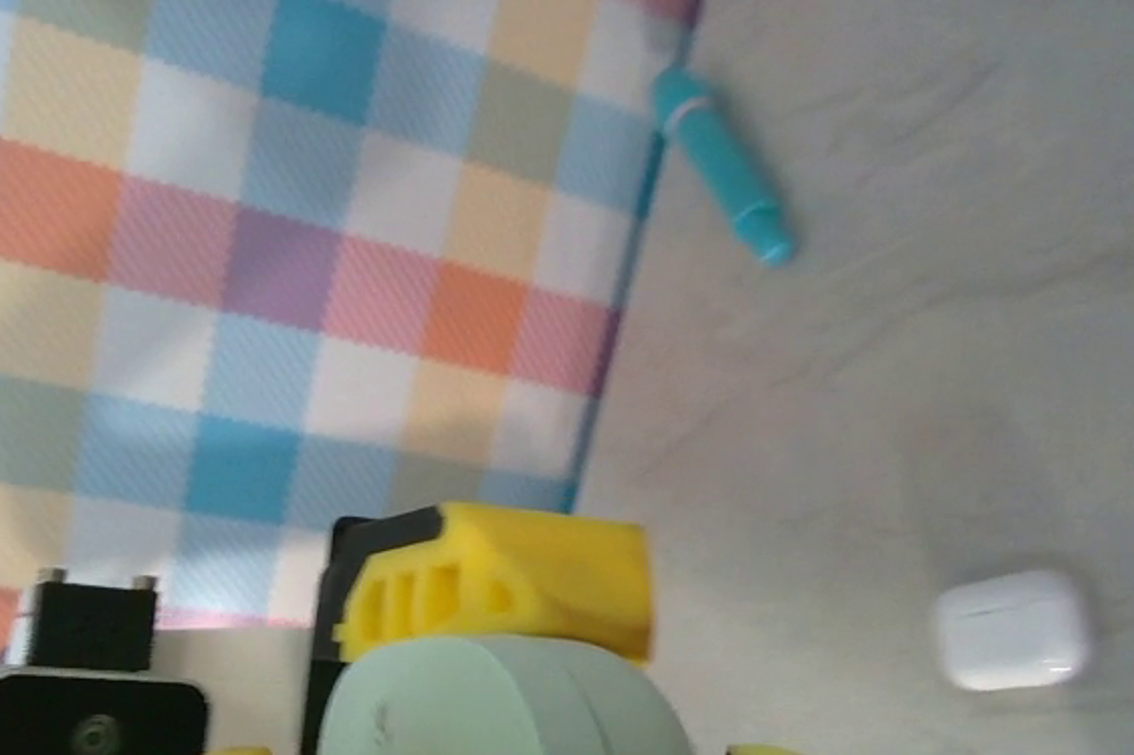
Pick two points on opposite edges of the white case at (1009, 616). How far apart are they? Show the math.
True span ~ 4.4 cm
Opposite edges: (1004, 576), (1020, 686)
Span in pixels = sqrt((1020 - 1004)**2 + (686 - 576)**2) = 111 px
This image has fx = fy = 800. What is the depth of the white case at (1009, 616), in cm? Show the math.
Distance from the camera = focal length * true span / span in pixels = 800 * 4.4 / 111 = 31.7 cm
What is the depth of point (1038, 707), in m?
0.32
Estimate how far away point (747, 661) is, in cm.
48.3
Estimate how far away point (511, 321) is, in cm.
73.8
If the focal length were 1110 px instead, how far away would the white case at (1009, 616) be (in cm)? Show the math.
Distance from the camera = focal length * true span / span in pixels = 1110 * 4.4 / 111 = 44.0 cm
